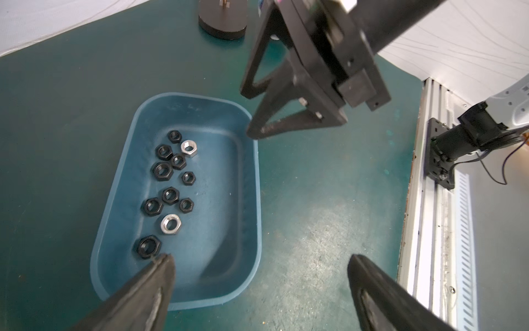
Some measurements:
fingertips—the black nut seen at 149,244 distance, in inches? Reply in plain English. The distance from the fingertips to the black nut seen at 149,244 is 8 inches.
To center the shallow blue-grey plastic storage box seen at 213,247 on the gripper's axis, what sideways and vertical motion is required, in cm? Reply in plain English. The in-plane displacement from the gripper axis to the shallow blue-grey plastic storage box seen at 213,247 amounts to 6 centimetres left and 12 centimetres down.
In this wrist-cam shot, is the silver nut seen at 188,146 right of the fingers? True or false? False.
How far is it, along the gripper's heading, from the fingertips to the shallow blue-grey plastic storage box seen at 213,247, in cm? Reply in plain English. Along the tool axis, the shallow blue-grey plastic storage box seen at 213,247 sits beyond the tool tip by 11 centimetres.
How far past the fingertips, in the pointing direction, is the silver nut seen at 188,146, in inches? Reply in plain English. Only counting the approach direction, the silver nut seen at 188,146 is forward of the fingertip plane by 9 inches.
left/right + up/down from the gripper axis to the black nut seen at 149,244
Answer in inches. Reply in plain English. The sideways and vertical offset from the gripper's axis to the black nut seen at 149,244 is 6 inches left and 4 inches down.
